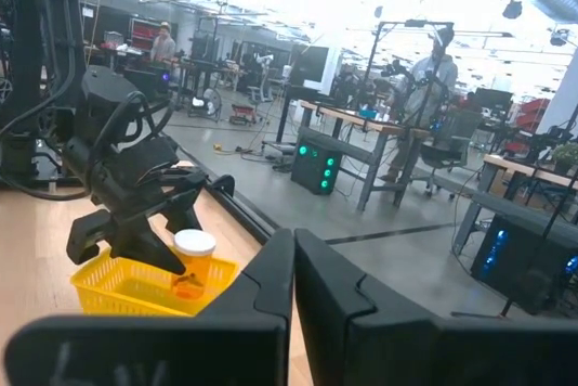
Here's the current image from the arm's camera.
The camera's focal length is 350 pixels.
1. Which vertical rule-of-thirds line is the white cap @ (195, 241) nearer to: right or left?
Left
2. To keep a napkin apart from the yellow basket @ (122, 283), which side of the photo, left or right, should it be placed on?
Right
